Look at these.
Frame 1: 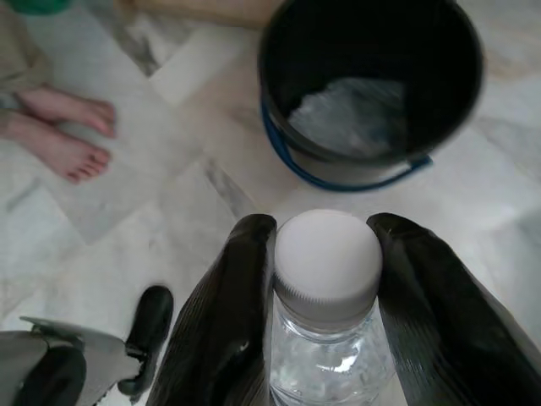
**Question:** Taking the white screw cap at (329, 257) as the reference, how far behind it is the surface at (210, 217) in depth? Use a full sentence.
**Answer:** Seen from the camera, the surface at (210, 217) lies further off than the white screw cap at (329, 257) by about 63.2cm.

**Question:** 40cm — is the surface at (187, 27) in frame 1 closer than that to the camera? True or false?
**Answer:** False

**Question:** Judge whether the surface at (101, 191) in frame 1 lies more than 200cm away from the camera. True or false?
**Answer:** False

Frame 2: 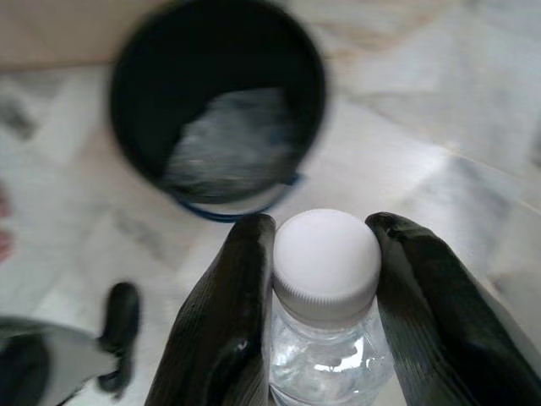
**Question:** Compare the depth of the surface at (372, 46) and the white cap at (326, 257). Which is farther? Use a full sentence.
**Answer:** For the surface at (372, 46) versus the white cap at (326, 257), the deeper object is the surface at (372, 46).

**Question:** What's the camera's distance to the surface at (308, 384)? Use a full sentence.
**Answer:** The surface at (308, 384) sits 11.8cm from the camera.

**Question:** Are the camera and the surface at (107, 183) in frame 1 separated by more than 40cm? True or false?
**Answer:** True

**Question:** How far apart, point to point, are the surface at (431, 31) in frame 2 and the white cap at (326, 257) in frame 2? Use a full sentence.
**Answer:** Measured point to point, the surface at (431, 31) in frame 2 and the white cap at (326, 257) in frame 2 are 92.0cm apart.

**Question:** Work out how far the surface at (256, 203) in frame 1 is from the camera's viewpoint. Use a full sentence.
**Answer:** Seen from the camera, the surface at (256, 203) in frame 1 lies at a depth of 72.0cm.

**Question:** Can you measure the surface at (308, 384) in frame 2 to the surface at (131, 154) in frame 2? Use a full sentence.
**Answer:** The distance from the surface at (308, 384) in frame 2 to the surface at (131, 154) in frame 2 is 37.2cm.

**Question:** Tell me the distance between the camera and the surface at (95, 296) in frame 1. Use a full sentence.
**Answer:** In camera coordinates, the surface at (95, 296) in frame 1 has a depth of 69.8cm.

